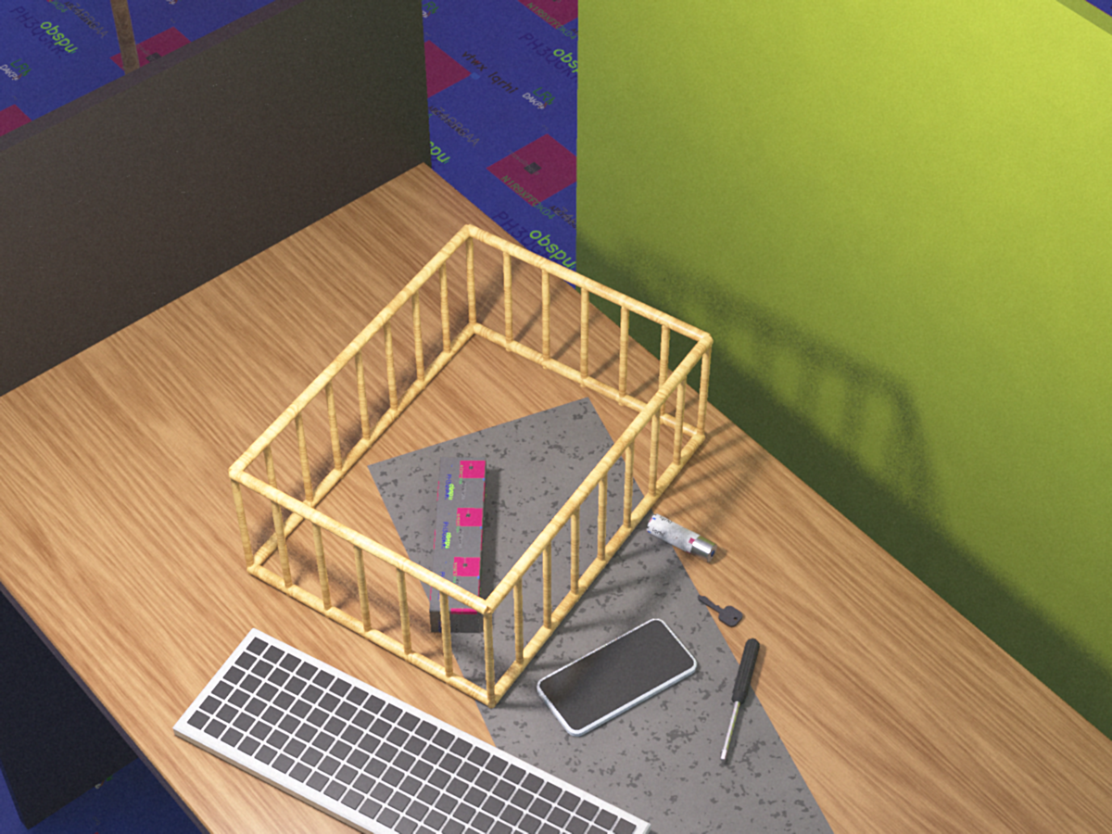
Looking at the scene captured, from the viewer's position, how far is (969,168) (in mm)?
2106

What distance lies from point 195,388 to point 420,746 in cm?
52.5

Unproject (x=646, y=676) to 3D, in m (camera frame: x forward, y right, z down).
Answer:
(1.991, 0.086, 0.246)

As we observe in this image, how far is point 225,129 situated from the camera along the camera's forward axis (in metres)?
2.218

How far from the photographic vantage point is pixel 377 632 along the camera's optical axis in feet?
6.619

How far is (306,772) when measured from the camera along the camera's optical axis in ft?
6.272

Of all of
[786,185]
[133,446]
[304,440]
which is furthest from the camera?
[786,185]

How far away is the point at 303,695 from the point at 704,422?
1.668 feet

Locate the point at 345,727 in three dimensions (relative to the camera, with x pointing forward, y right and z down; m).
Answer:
(1.946, -0.196, 0.289)

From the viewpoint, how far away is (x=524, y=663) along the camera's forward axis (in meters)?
1.997

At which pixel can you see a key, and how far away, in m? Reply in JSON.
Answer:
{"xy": [725, 612], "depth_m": 2.044}

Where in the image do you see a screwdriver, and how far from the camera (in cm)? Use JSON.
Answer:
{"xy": [741, 687], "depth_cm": 197.6}

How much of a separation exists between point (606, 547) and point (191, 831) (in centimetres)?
94.8

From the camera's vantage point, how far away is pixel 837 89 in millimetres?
2211

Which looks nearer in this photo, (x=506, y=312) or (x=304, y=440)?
(x=304, y=440)

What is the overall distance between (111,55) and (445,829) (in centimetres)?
228.2

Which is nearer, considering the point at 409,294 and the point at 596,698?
the point at 596,698

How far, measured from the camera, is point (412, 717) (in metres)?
1.950

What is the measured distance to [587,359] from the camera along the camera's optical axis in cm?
220.9
